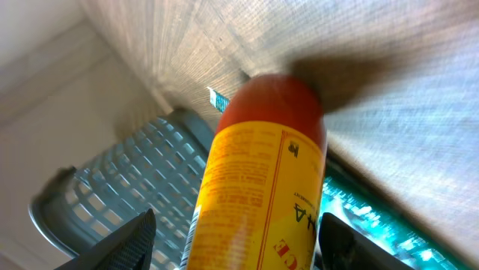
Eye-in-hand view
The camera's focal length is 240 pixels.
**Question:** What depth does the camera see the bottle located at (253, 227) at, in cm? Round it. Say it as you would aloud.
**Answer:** eight centimetres

